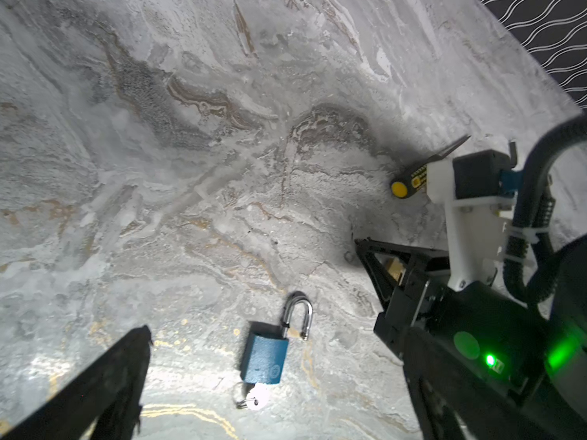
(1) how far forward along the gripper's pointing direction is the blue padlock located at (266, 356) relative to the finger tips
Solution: 82 mm
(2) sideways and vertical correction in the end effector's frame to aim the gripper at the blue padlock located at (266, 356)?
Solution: left by 8 mm; down by 127 mm
